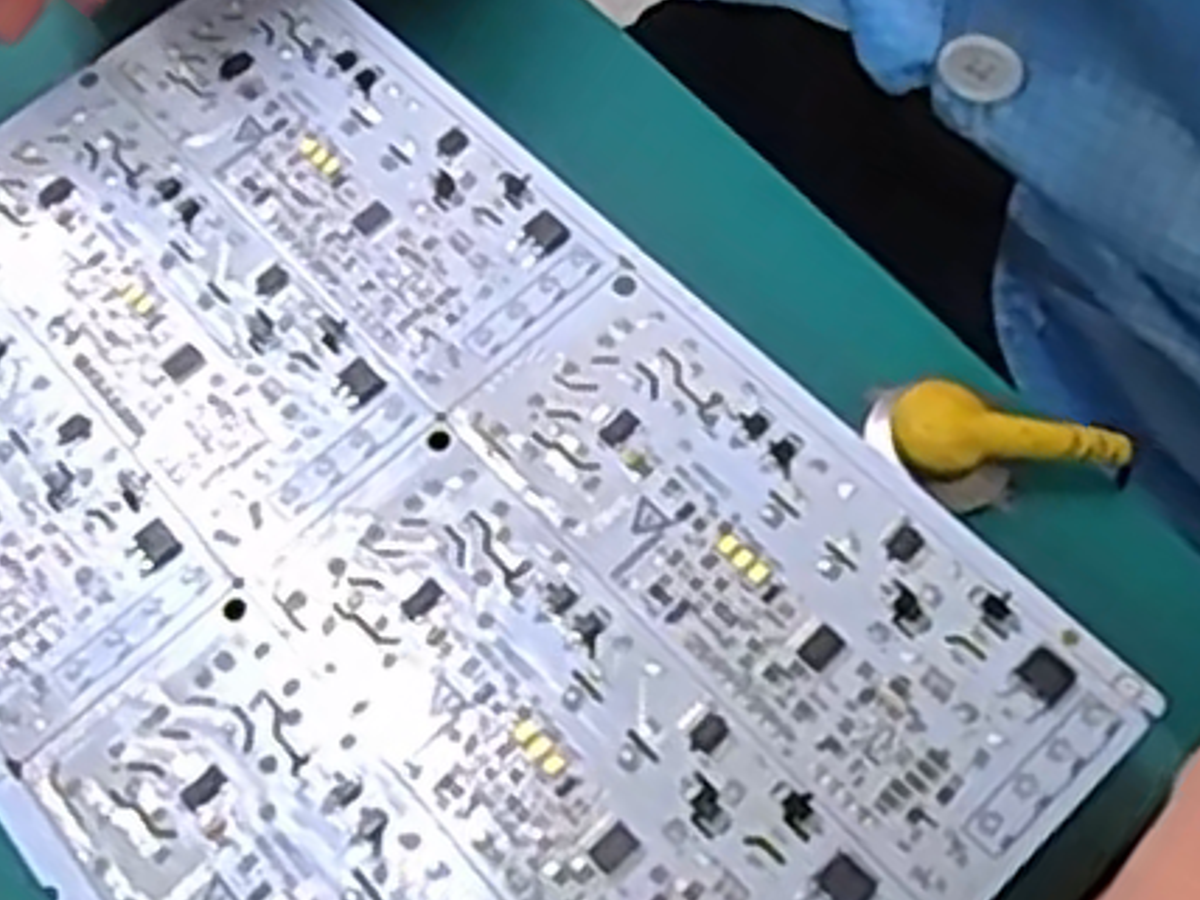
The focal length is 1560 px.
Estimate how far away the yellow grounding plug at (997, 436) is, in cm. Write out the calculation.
Endpoints: (885, 436), (1127, 436)
True span ≈ 4.1 cm
Span in the image = 1127 − 885 = 242 px
Depth = focal length × true span / span in the image = 1560 × 4.1 / 242 = 26.4 cm
